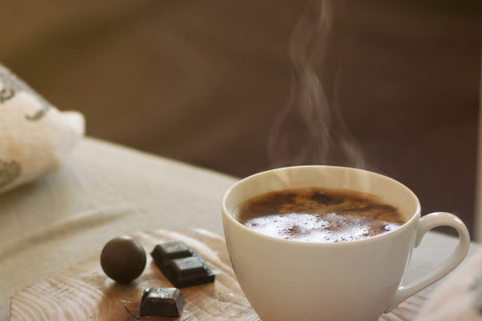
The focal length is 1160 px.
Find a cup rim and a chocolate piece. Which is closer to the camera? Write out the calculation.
Cup rim: at (322, 243), depth ≈ 50.3 cm
Chocolate piece: at (182, 265), depth ≈ 61.6 cm
Depths: 50.3 < 61.6
Closer to the camera: cup rim
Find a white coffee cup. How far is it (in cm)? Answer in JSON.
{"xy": [330, 271], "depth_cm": 51.0}
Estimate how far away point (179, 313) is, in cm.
57.7
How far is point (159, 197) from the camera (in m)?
0.779
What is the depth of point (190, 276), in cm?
60.9
